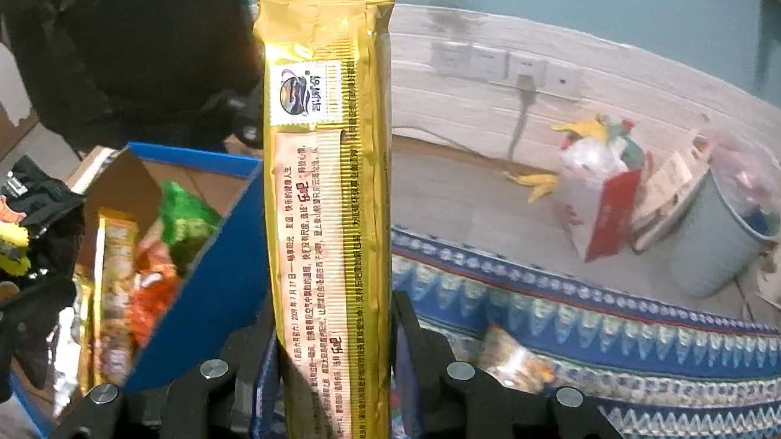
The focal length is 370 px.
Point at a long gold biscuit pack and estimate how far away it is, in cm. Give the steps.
Location: (328, 46)
Edges: (271, 274), (389, 275)
Apparent size = √((389 - 271)² + (275 - 274)²) = 118 px
Actual size ≈ 3.0 cm
Distance = focal length · actual size / apparent size = 370 · 3.0 / 118 = 9.4 cm
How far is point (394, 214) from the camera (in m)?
0.879
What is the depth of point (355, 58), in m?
0.088
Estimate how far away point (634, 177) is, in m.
0.514
